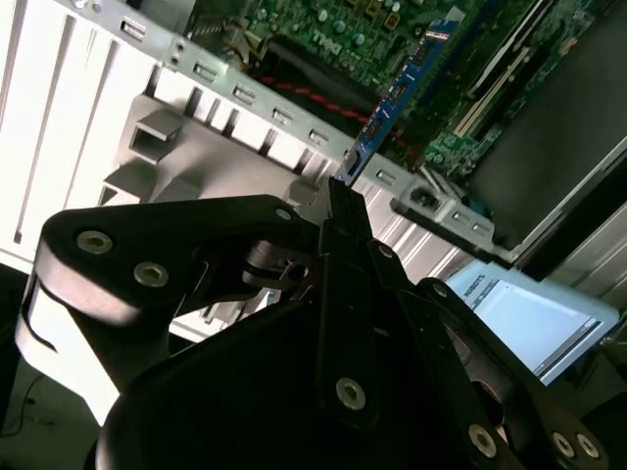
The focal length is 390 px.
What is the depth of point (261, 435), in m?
0.060
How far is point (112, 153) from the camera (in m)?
0.391
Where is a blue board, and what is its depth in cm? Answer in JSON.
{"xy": [397, 94], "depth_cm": 16.7}
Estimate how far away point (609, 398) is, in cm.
167.8
